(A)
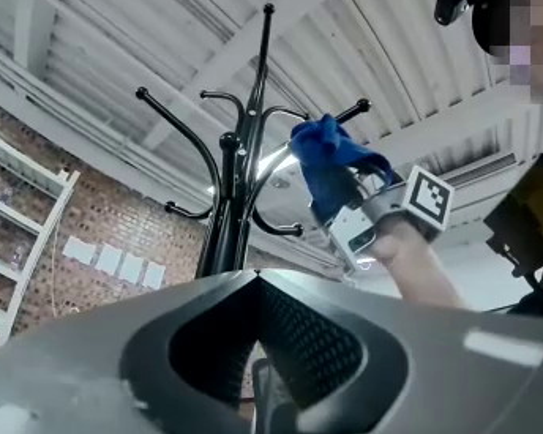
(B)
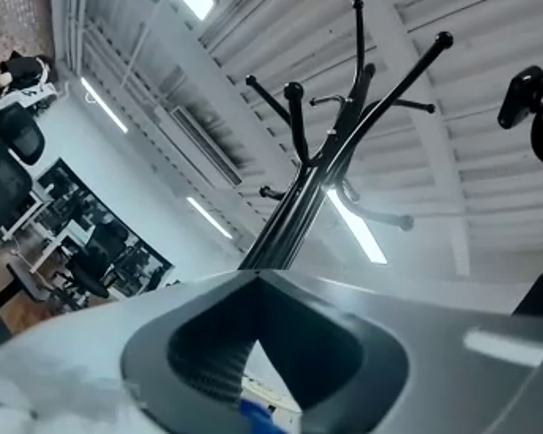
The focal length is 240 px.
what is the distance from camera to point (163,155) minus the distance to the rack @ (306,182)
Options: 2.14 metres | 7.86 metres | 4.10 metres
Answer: 4.10 metres
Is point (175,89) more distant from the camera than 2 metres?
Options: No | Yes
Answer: Yes
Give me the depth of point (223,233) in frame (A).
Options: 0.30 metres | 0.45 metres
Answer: 0.30 metres
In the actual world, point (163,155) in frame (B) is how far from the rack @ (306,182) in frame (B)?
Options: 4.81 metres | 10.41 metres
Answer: 4.81 metres
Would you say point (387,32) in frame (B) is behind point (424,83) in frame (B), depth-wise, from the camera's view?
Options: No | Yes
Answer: No
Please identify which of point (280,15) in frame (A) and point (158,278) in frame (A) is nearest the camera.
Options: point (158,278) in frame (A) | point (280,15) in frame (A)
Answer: point (280,15) in frame (A)
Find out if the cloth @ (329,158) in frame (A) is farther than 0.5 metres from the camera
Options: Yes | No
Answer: No
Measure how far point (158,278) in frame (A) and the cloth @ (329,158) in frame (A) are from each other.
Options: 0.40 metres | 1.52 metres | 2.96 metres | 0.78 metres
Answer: 2.96 metres
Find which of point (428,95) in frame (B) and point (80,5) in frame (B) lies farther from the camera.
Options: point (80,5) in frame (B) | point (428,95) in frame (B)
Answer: point (80,5) in frame (B)
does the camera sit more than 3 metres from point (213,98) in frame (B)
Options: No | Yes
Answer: No
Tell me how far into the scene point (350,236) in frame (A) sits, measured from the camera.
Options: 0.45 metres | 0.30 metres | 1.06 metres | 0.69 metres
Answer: 0.30 metres
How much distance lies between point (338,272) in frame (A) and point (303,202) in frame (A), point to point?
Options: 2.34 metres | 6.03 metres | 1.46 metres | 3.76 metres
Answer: 2.34 metres
